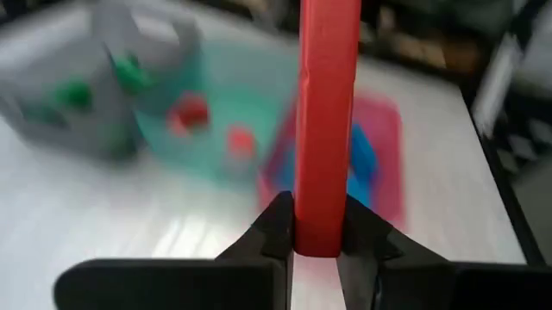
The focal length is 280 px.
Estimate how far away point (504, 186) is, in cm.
38.4
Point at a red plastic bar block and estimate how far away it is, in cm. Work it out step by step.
Pixel: (330, 17)
Edge pixels: (297, 126), (349, 128)
Apparent size = √((349 - 297)² + (128 - 126)²) = 52 px
Physical size ≈ 1.4 cm
Distance = focal length × physical size / apparent size = 280 × 1.4 / 52 = 7.5 cm
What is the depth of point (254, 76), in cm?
38.5
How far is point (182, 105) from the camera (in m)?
0.358
